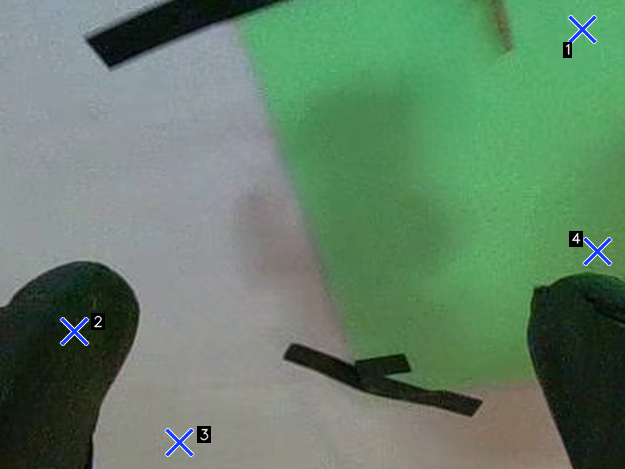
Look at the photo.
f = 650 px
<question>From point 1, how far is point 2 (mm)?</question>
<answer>243</answer>
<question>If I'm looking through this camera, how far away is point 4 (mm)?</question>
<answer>326</answer>
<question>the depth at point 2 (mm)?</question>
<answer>80</answer>
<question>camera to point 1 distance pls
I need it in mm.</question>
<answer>260</answer>
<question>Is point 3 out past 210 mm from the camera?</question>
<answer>yes</answer>
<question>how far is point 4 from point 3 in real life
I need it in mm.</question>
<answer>290</answer>
